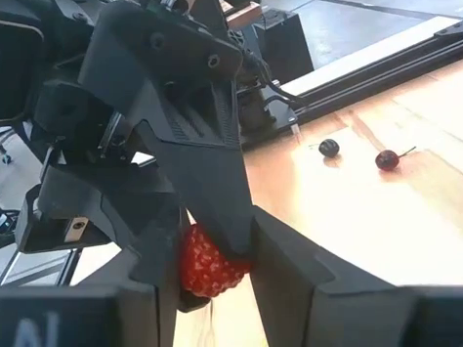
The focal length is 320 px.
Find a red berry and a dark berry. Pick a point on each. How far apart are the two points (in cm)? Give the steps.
Red berry: pixel (210, 274), depth: about 8.9 cm
Dark berry: pixel (329, 147), depth: about 42.9 cm
Gap in the image plane: about 19.4 cm
Depth gap = 42.9 - 8.9 = 34.0 cm
Total distance = sqrt(gap in the image plane^2 + depth gap^2) = sqrt(19.4^2 + 34.0^2) = 39.1 cm
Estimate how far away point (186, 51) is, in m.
0.107
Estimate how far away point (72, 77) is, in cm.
12.9
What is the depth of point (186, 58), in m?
0.108
